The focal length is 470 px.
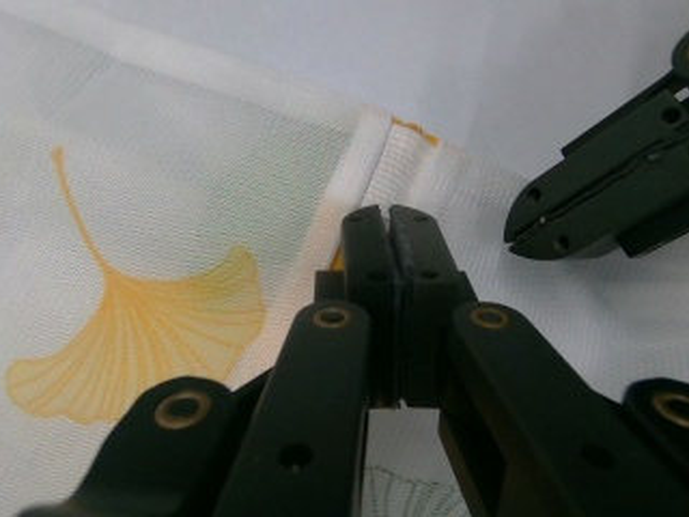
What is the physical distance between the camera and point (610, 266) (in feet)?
0.363

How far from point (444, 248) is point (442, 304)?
13 mm

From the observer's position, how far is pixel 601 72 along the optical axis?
130 mm

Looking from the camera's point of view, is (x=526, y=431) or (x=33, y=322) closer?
(x=526, y=431)

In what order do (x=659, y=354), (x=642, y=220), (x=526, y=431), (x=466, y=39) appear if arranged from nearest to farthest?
(x=526, y=431) → (x=642, y=220) → (x=659, y=354) → (x=466, y=39)

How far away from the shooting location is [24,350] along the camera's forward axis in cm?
10.0

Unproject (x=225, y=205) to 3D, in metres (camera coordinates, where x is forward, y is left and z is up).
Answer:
(0.111, 0.028, 0.013)

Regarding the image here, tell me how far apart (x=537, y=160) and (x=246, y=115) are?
7.6 centimetres

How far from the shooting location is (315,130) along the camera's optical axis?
0.117 m

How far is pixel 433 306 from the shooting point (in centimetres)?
6.1

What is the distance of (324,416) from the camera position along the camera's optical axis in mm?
44

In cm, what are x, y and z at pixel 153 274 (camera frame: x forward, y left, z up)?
(10.6, 4.3, -0.4)

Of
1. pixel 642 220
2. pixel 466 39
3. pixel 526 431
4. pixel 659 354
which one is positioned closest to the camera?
pixel 526 431

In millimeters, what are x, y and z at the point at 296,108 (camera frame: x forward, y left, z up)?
(119, 12, 38)

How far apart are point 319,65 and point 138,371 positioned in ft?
0.288

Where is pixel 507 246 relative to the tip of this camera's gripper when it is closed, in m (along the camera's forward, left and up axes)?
(0.005, -0.032, -0.002)

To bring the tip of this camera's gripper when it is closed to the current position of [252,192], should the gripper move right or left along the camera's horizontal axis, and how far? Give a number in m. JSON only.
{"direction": "left", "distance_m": 0.029}

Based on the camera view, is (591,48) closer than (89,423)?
No

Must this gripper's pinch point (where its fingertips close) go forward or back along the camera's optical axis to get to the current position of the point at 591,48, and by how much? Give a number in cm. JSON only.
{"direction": "forward", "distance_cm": 2.4}

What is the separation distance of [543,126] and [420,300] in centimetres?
8.7

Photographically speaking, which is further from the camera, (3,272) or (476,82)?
(476,82)

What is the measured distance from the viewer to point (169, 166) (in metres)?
0.113

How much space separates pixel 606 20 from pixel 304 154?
0.100 metres

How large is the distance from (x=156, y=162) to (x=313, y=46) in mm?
52

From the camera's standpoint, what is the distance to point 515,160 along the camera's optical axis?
121 mm

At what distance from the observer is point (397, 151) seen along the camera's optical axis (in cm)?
11.2

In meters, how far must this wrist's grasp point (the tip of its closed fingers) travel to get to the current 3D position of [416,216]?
0.024
